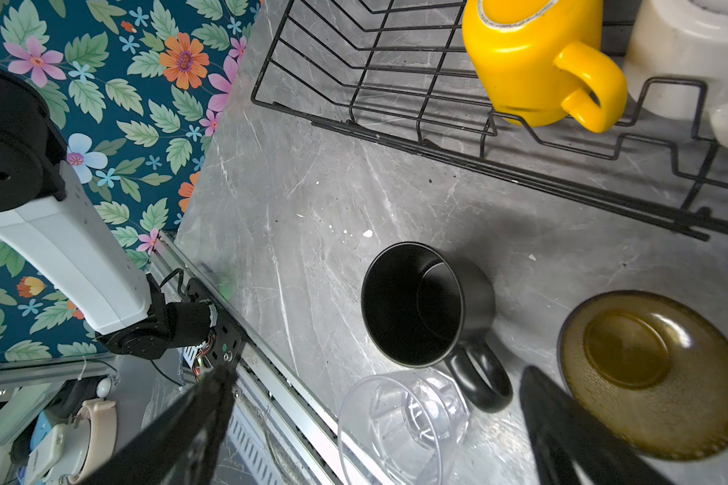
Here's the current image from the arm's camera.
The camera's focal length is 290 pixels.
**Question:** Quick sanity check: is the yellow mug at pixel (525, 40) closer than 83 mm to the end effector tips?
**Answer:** no

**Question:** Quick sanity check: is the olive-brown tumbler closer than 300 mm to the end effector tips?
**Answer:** yes

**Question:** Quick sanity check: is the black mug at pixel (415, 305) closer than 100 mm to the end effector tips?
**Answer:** no

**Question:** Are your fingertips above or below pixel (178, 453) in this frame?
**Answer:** above

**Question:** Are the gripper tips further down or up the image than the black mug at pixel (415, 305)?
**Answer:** down

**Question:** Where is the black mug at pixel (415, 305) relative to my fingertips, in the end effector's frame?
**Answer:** right 46 mm, down 123 mm, forward 161 mm

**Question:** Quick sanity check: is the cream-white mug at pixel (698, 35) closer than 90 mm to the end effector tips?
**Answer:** no

